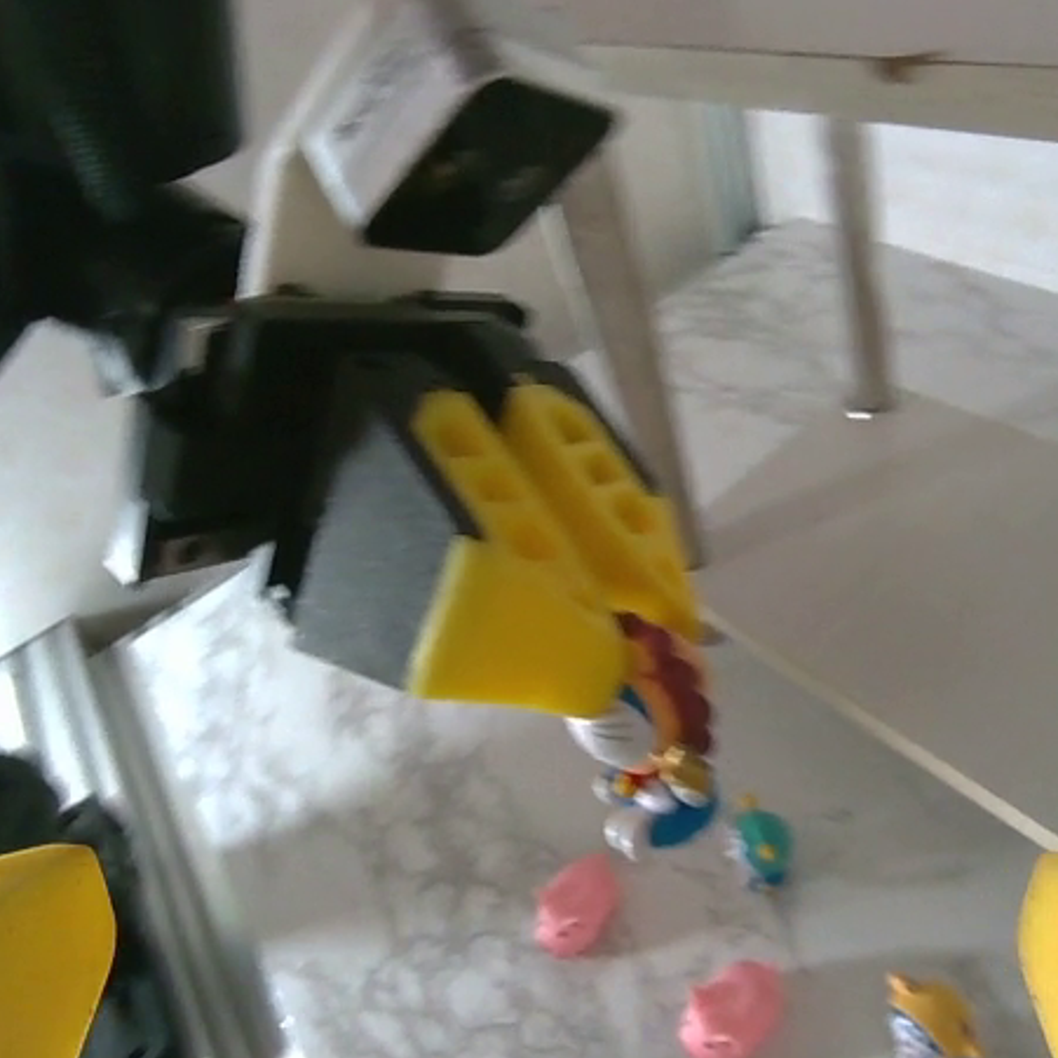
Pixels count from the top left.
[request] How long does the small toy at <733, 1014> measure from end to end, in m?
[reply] about 0.050 metres
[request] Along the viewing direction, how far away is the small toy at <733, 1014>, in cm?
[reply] about 37.8 centimetres
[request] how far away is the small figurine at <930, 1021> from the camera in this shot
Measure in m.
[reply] about 0.343 metres
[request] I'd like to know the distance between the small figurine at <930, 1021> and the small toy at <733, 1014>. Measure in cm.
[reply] about 7.7 centimetres
